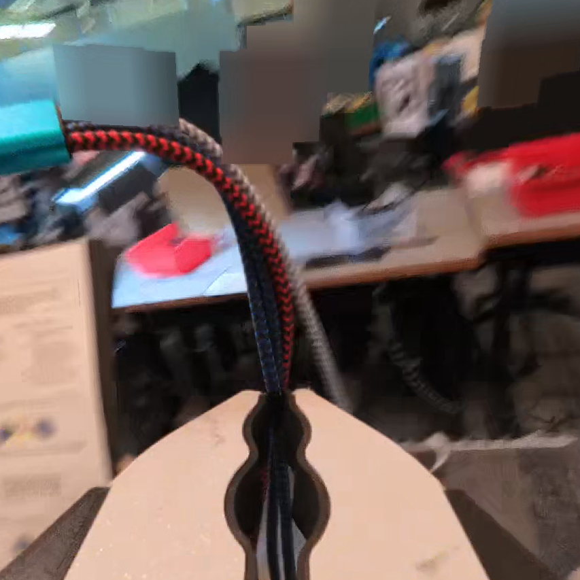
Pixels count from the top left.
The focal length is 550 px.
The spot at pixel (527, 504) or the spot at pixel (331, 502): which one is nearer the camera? spot at pixel (331, 502)
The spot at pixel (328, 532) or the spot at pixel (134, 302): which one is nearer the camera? spot at pixel (328, 532)
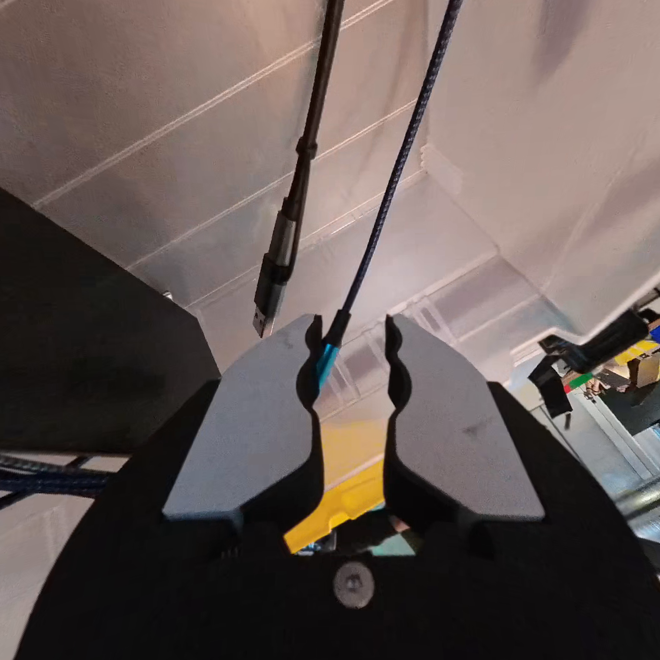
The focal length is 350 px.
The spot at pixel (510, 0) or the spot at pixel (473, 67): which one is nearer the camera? spot at pixel (510, 0)
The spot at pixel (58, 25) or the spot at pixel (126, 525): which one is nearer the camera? spot at pixel (126, 525)
